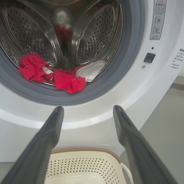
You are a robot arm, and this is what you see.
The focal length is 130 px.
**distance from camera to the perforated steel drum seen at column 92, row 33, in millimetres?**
533 millimetres

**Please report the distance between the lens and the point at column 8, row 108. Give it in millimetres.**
320 millimetres

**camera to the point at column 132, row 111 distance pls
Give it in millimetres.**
393 millimetres

